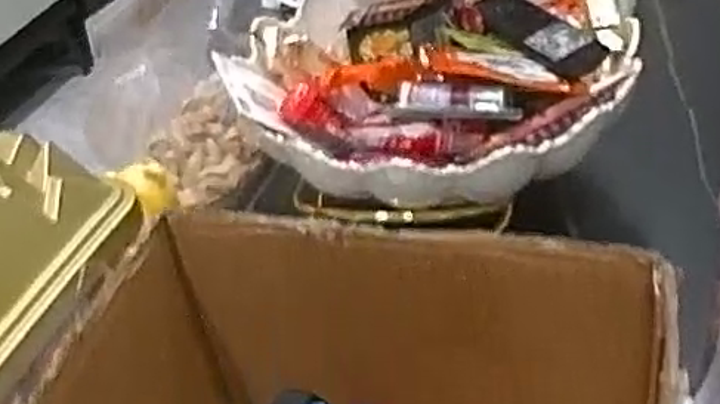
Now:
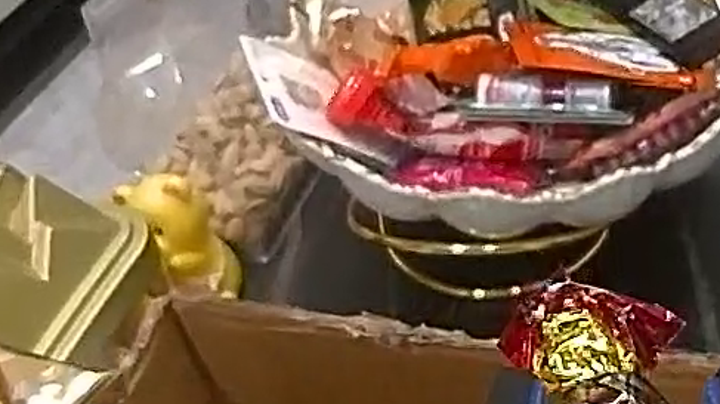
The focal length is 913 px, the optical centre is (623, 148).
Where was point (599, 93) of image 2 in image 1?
[495, 96]
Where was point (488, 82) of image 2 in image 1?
[409, 87]
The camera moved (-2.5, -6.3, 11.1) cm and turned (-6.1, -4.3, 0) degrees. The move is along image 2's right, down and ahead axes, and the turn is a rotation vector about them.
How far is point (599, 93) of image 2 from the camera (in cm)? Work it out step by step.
Same point in image 1: (495, 96)
Lens distortion: small
With the camera's turn undone = (495, 96) rotated by (6.1, 4.3, 0) degrees = (563, -2)
Disparity in y = -2 - 93 = -95 px
Pixels from centre = -2 - 148 = -150 px
Depth = (focal length * move down - pixels from centre * move ahead) / disparity = (913 * (-6.3) - (-150) * 11.1) / (-95) = (-5751.9 - (-1665)) / (-95) = -4086.9 / (-95) = 43.0 cm
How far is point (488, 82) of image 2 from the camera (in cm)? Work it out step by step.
Same point in image 1: (409, 87)
Lens distortion: small
With the camera's turn undone = (409, 87) rotated by (6.1, 4.3, 0) degrees = (478, -10)
Disparity in y = -10 - 82 = -92 px
Pixels from centre = -10 - 148 = -158 px
Depth = (focal length * move down - pixels from centre * move ahead) / disparity = (913 * (-6.3) - (-158) * 11.1) / (-92) = (-5751.9 - (-1753.8)) / (-92) = -3998.1 / (-92) = 43.5 cm
